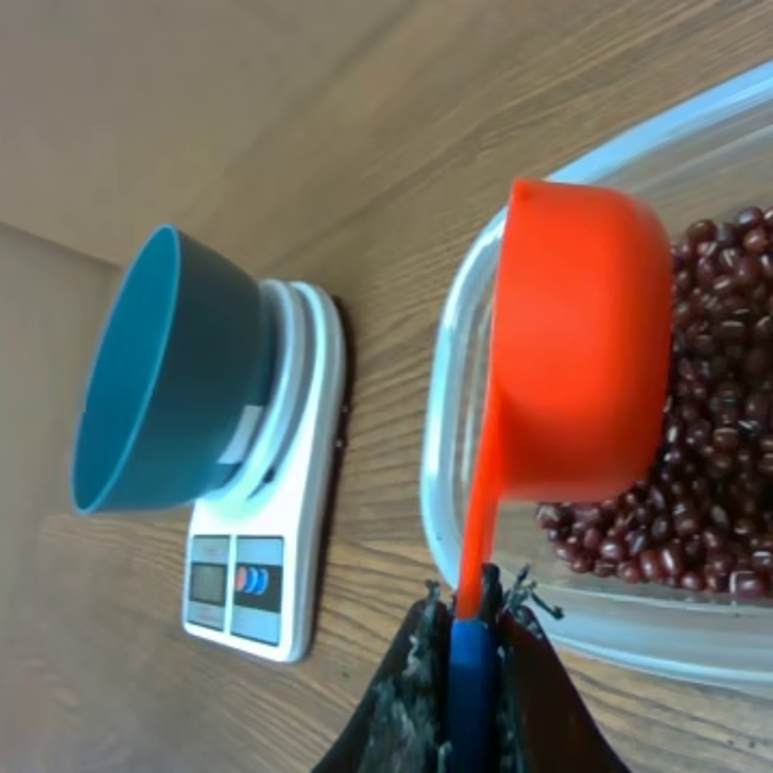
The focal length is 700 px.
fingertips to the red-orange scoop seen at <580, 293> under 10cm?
Yep.
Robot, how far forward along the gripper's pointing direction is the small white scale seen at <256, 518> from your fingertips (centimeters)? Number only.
25.2
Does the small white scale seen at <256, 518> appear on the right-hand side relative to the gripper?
Nope.
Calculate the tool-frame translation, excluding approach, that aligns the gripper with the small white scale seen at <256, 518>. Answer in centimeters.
left by 13.5 and down by 16.1
